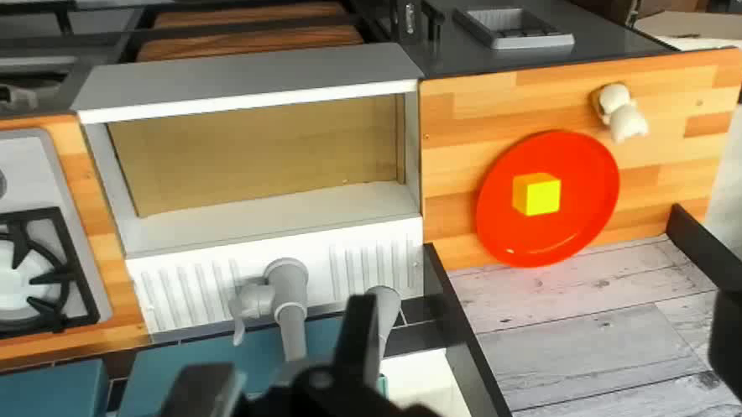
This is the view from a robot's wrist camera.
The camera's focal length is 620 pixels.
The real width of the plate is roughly 19.4 cm.
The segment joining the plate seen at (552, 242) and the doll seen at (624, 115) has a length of 18.2 cm.
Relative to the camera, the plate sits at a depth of 80.0 cm.
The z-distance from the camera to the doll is 71.6 cm.
